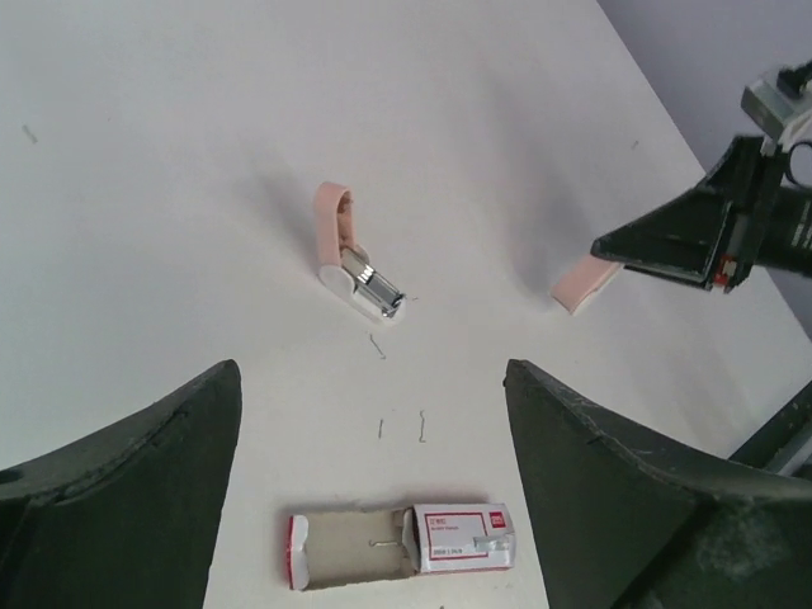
[request] Should the end effector go left or right so it's aligned with the pink stapler near column 348, row 275?
[reply] left
[request] if the hand moves 30 cm straight ahead, does it still fall short of the pink stapler near column 348, row 275
Return a boolean.
[reply] false
